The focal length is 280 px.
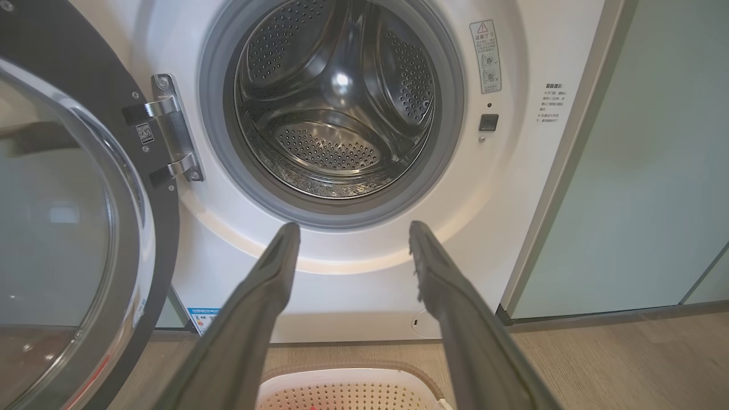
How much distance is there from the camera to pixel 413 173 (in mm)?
400

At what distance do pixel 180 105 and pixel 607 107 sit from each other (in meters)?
0.535

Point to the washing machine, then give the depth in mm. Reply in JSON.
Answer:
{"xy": [353, 285], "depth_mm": 494}

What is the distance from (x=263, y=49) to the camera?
0.317 m

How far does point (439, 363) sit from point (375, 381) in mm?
203

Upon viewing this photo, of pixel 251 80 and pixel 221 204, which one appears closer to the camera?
pixel 251 80

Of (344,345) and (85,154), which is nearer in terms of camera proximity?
(85,154)

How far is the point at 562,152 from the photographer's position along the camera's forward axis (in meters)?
0.388

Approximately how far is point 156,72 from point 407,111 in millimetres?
304

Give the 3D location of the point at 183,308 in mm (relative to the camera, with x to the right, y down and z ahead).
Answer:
(-347, 216, 532)

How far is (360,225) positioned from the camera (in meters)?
0.451

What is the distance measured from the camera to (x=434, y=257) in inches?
3.36

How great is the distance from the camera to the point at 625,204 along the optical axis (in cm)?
42.6

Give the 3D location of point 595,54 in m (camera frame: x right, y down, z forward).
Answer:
(0.267, -0.165, 0.311)

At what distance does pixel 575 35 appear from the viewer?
0.294 m

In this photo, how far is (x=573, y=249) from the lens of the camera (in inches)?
18.49

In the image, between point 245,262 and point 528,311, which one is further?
point 528,311

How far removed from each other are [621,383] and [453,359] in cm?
74.5
